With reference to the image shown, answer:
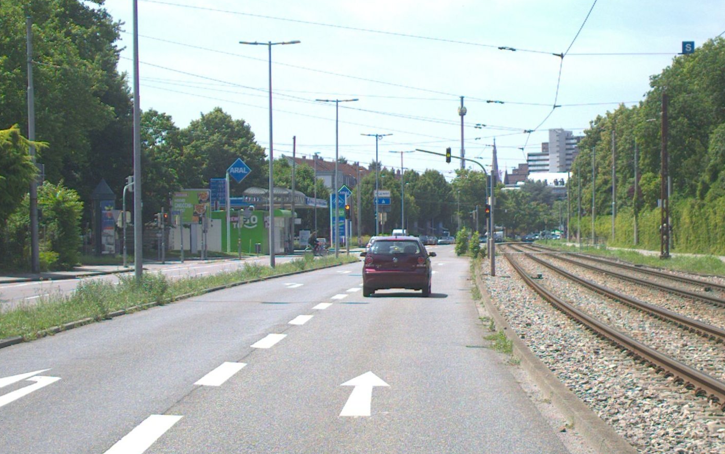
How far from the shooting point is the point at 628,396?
15606mm

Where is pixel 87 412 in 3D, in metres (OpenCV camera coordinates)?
(-2.28, 1.53, 14.75)

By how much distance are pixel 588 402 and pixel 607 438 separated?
8.69 ft

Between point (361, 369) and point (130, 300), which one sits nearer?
point (361, 369)

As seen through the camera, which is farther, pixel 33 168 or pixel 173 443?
pixel 33 168

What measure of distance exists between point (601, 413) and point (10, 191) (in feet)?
197

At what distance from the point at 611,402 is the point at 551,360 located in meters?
4.69

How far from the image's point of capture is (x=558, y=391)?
1652 cm

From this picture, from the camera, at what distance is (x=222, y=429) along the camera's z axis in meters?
13.3

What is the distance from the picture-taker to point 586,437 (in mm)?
13035

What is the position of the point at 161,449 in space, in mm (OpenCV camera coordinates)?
(-1372, 1503, 12091)

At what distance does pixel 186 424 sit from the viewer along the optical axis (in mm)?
13682

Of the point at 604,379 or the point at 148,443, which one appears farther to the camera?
the point at 604,379

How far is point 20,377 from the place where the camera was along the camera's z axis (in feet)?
59.1

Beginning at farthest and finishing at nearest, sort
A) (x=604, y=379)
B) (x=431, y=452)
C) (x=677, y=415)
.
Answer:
1. (x=604, y=379)
2. (x=677, y=415)
3. (x=431, y=452)

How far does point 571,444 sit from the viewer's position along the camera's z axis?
12.6 m

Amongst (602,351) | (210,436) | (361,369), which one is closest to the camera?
(210,436)

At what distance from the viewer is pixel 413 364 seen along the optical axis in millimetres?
20782

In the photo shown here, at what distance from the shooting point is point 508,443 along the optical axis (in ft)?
41.7

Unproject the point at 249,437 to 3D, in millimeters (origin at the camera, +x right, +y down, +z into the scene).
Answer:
(-831, 1535, 13061)

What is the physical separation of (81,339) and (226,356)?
429 cm

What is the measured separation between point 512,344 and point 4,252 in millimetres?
49731

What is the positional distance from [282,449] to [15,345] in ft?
38.1
